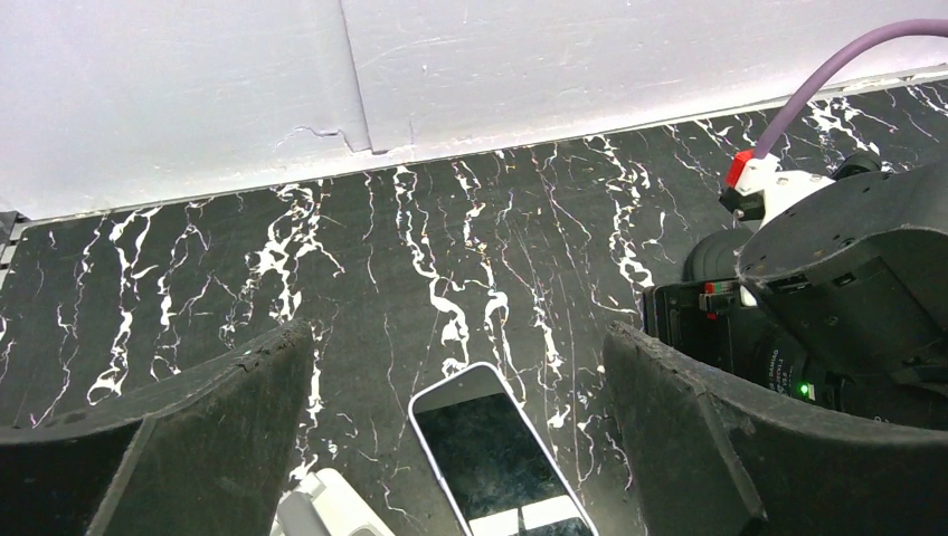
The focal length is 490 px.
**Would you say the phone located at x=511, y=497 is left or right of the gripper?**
Going by the photo, right.

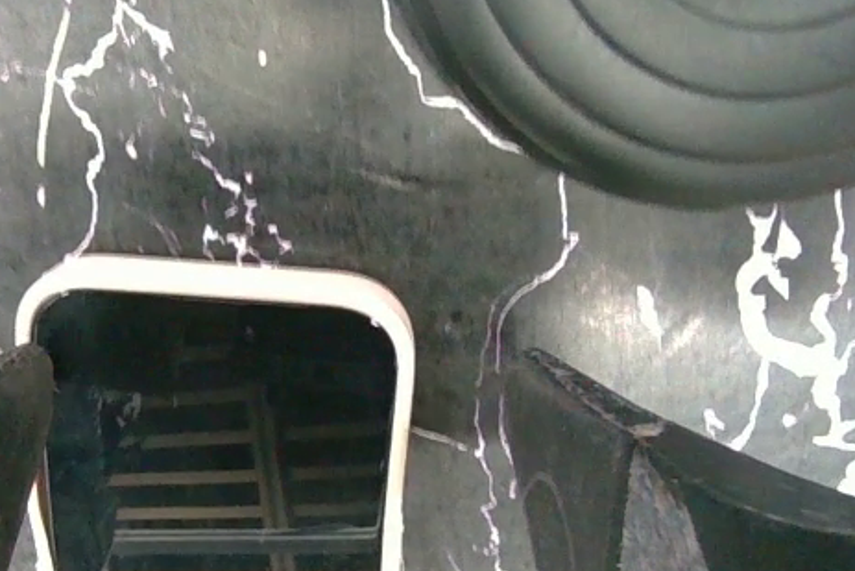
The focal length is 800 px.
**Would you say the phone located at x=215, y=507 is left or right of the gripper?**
Going by the photo, left.

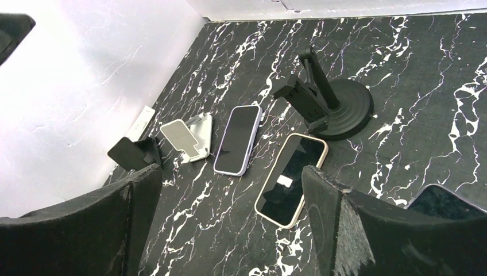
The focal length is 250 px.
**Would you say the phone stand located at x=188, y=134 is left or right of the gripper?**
Going by the photo, left.

